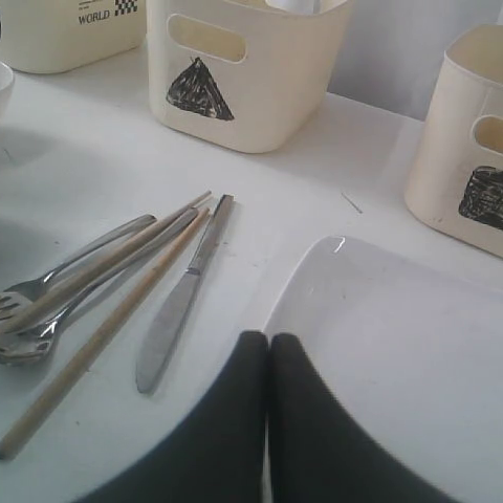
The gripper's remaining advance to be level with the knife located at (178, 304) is 0.224 meters.
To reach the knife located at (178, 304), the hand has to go left.
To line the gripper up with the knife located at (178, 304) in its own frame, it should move 0.062 meters left and 0.105 meters down.
